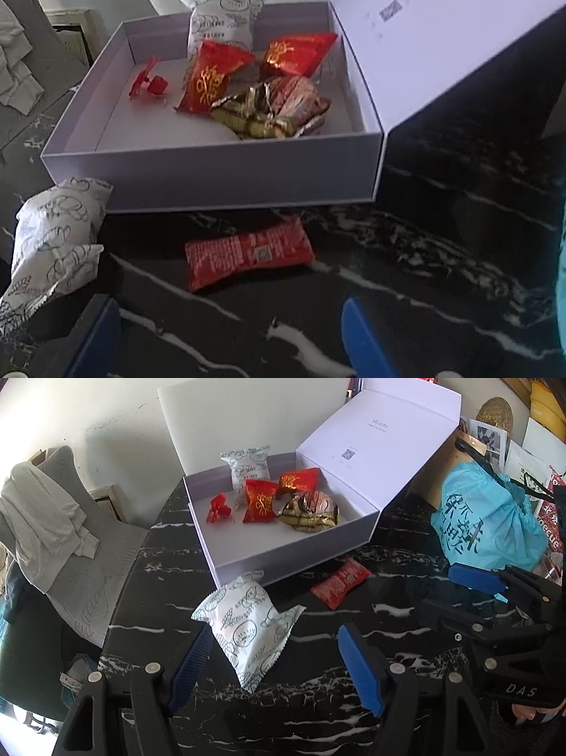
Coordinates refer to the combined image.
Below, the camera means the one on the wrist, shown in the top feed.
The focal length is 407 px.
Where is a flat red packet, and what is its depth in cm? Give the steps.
Pixel: (252, 252)
Endpoints: (187, 267), (308, 238)
Apparent size = sqrt((308 - 187)**2 + (267 - 238)**2) = 124 px
Real size ~ 7.6 cm
Distance = focal length * real size / apparent size = 407 * 7.6 / 124 = 24.9 cm
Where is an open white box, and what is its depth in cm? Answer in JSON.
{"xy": [206, 180], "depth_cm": 25.7}
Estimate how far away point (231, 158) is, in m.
0.24
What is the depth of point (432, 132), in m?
0.30
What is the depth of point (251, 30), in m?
0.36
